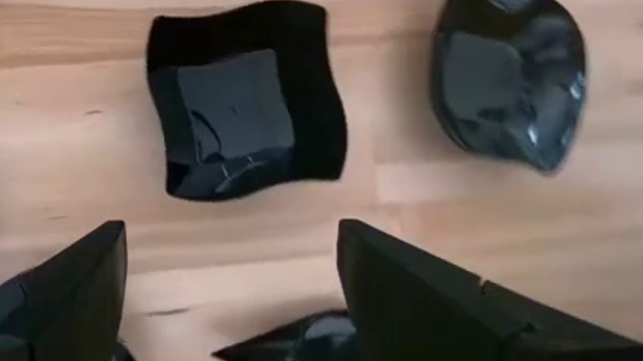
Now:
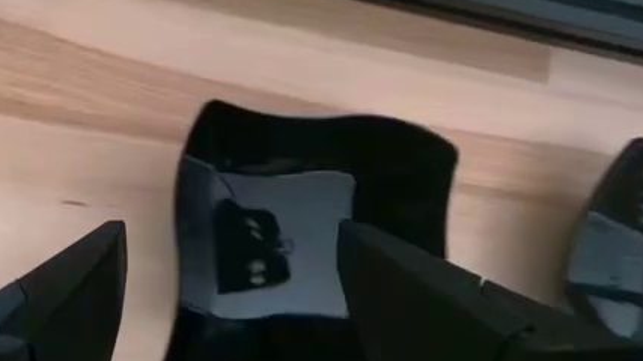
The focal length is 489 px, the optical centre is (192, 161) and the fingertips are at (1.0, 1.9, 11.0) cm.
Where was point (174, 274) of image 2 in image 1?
[163, 145]
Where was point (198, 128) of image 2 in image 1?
[151, 40]
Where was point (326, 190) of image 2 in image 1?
[257, 63]
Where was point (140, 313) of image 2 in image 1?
[148, 173]
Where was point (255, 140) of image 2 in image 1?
[192, 38]
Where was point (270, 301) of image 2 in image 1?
[234, 148]
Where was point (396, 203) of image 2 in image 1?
[302, 57]
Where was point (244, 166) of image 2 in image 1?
[192, 59]
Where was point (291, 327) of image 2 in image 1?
[247, 157]
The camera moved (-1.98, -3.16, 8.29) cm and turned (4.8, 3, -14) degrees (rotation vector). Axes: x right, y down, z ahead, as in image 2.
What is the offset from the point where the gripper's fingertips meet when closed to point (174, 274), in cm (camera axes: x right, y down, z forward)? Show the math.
Same point in image 1: (163, 145)
Lens distortion: small
Without the rotation = (163, 145) rotated by (-4.8, -3, 14) degrees = (137, 176)
Disparity in y = 176 − 274 = -98 px
Pixels from centre = 176 − 161 = 15 px
Depth = (focal length × move down − pixels from centre × move ahead) / disparity = (489 × (-3.16) − 15 × 8.29) / (-98) = (-1545.24 − 124.35) / (-98) = -1669.59 / (-98) = 17.0 cm
Right of the camera = (x − centre x) × depth / focal length = (174 − 192) × 17.0 / 489 = -0.6 cm
Down from the camera = (y − centre y) × depth / focal length = (274 − 161) × 17.0 / 489 = 3.9 cm
Offset = (right, down, depth) − fingertips = (-0.6, 3.9, 17.0) − (1.0, 1.9, 11.0) = (-1.6, 2.0, 6.0) cm
Between the fingers? no
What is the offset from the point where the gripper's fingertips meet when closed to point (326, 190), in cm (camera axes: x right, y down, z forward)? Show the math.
Same point in image 1: (257, 63)
Lens distortion: small
Without the rotation = (257, 63) rotated by (-4.8, -3, 14) degrees = (247, 120)
Disparity in x = 247 − 326 = -79 px
Pixels from centre = 247 − 192 = 55 px
Depth = (focal length × move right − pixels from centre × move ahead) / disparity = (489 × (-1.98) − 55 × 8.29) / (-79) = (-968.22 − 455.95) / (-79) = -1424.17 / (-79) = 18.0 cm
Right of the camera = (x − centre x) × depth / focal length = (326 − 192) × 18.0 / 489 = 4.9 cm
Down from the camera = (y − centre y) × depth / focal length = (190 − 161) × 18.0 / 489 = 1.1 cm
Offset = (right, down, depth) − fingertips = (4.9, 1.1, 18.0) − (1.0, 1.9, 11.0) = (3.9, -0.8, 7.0) cm
Between the fingers? no
